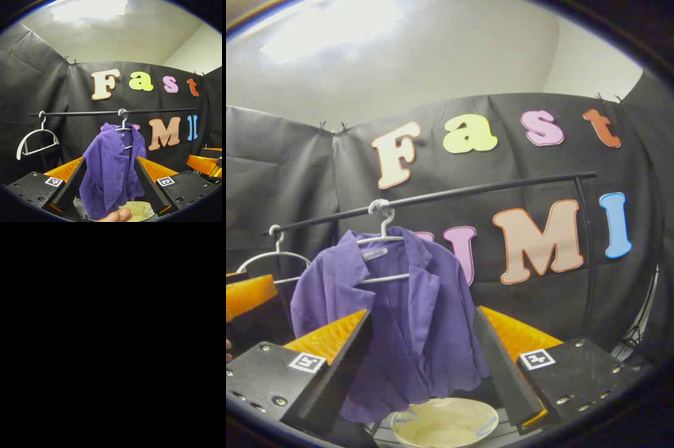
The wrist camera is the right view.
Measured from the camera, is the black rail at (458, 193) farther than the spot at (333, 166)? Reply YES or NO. NO.
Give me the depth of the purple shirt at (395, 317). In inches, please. The z-distance from the camera to the purple shirt at (395, 317) is 15.6 inches.
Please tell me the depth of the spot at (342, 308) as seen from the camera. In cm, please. Along the camera's viewing axis, the spot at (342, 308) is 29.0 centimeters out.
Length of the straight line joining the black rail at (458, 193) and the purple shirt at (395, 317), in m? The real-world distance between the black rail at (458, 193) and the purple shirt at (395, 317) is approximately 0.344 meters.
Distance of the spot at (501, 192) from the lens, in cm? The estimated depth of the spot at (501, 192) from the camera is 74.8 centimeters.
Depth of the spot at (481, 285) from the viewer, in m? The spot at (481, 285) has a depth from the camera of 0.720 meters.
